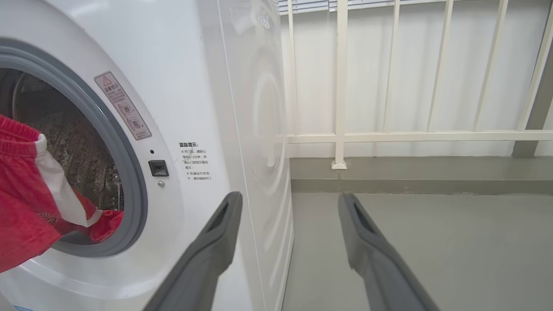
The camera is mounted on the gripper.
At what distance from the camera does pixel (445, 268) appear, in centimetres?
roughly 67.0cm
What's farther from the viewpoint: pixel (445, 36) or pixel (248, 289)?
pixel (445, 36)
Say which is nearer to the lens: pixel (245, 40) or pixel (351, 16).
pixel (245, 40)
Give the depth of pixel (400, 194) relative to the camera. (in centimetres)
roughly 109.1cm
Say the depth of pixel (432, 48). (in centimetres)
roughly 112.5cm
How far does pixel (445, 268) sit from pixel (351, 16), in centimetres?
roughly 110.8cm
